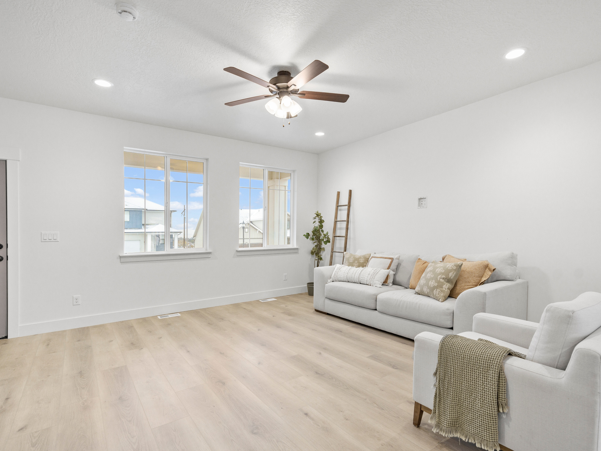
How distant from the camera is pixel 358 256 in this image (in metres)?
4.40

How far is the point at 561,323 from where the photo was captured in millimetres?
1424

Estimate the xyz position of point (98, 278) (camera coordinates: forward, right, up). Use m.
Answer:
(3.90, -2.50, -0.66)

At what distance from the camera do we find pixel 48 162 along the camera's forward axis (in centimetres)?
360

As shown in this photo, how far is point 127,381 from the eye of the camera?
2.42 metres

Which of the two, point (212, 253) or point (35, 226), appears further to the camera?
point (212, 253)

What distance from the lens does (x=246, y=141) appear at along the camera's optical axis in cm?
506

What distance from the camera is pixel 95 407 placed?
2.08 m

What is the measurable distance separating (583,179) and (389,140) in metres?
2.33

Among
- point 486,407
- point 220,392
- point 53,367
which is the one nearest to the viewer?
point 486,407

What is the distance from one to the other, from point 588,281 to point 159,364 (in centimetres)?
382

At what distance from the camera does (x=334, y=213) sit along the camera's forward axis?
219 inches

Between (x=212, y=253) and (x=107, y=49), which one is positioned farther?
(x=212, y=253)

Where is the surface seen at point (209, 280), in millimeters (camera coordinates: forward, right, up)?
(4728, -1368, -825)

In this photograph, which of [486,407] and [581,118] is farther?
[581,118]

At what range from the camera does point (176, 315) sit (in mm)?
4234

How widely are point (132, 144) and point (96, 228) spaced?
1.16m

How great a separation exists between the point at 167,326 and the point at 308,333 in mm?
1696

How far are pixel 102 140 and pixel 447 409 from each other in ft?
14.6

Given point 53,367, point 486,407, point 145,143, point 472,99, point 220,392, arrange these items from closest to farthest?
point 486,407 → point 220,392 → point 53,367 → point 472,99 → point 145,143

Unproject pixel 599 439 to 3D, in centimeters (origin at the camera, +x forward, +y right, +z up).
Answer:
(127, 122, -88)

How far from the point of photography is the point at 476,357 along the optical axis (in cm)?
155

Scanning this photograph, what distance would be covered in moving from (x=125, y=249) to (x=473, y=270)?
4212 millimetres
